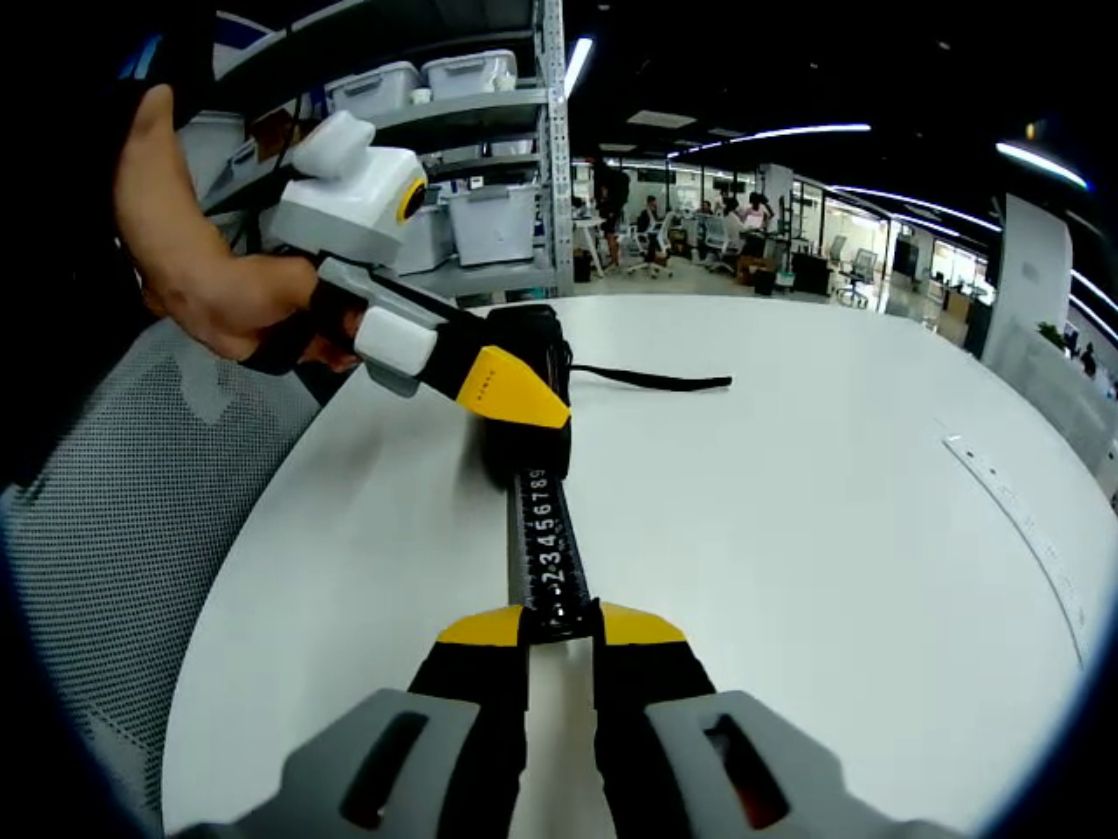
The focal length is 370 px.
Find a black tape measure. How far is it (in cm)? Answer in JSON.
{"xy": [545, 558], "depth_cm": 13.3}
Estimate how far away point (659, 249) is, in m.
4.180
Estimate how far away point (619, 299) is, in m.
0.529
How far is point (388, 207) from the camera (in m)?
0.142
